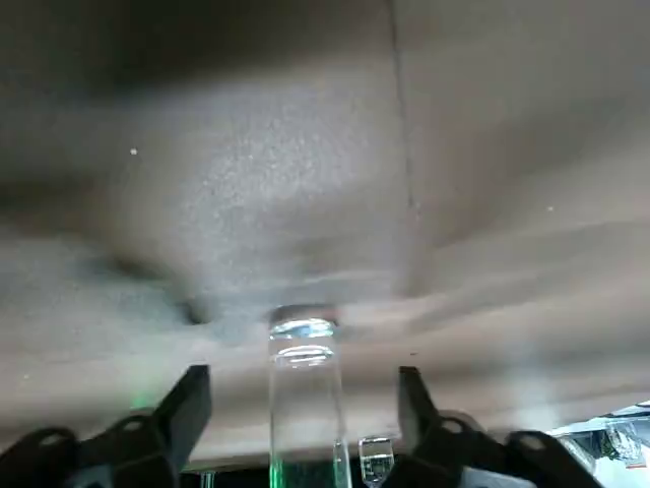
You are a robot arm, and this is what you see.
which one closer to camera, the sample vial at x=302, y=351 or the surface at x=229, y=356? The sample vial at x=302, y=351
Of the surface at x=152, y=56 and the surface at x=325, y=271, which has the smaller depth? The surface at x=152, y=56
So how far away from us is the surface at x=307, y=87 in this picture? 6.1 centimeters
